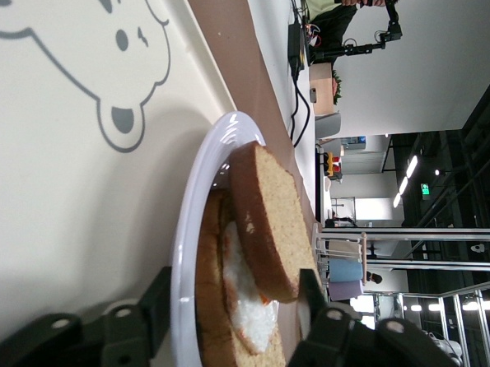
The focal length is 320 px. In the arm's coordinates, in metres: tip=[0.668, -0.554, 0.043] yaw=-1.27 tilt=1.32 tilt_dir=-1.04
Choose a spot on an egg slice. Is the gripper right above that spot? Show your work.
Egg slice: pixel (253, 313)
Where the gripper would land: (157, 289)
Error right in the image ≈ 0.033 m
Error up in the image ≈ -0.020 m
Image right, in the arm's axes = (cos(yaw), sin(yaw)) = (cos(-1.27), sin(-1.27)) = (0.296, -0.955)
Image up, in the arm's axes = (-sin(yaw), cos(yaw)) = (0.955, 0.296)
Move = error right × image right + error up × image up = 0.033 × (0.296, -0.955) + (-0.020) × (0.955, 0.296) = (-0.009, -0.037) m
Goal = tip + move = (0.668, -0.554) + (-0.009, -0.037) = (0.659, -0.591) m
Distance to move = √((-0.009)² + (-0.037)²) = 0.038 m
Lined up (within 0.02 m)? 0.038 ≥ 0.02, so no
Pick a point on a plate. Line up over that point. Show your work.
Plate: pixel (235, 128)
Where the gripper would land: (157, 289)
Error right in the image ≈ 0.032 m
Error up in the image ≈ 0.097 m
Image right, in the arm's axes = (cos(yaw), sin(yaw)) = (cos(-1.27), sin(-1.27)) = (0.296, -0.955)
Image up, in the arm's axes = (-sin(yaw), cos(yaw)) = (0.955, 0.296)
Move = error right × image right + error up × image up = 0.032 × (0.296, -0.955) + 0.097 × (0.955, 0.296) = (0.102, -0.002) m
Goal = tip + move = (0.668, -0.554) + (0.102, -0.002) = (0.770, -0.556) m
Distance to move = √(0.102² + (-0.002)²) = 0.102 m
Lined up already (within 0.02 m)? 0.102 ≥ 0.02, so no
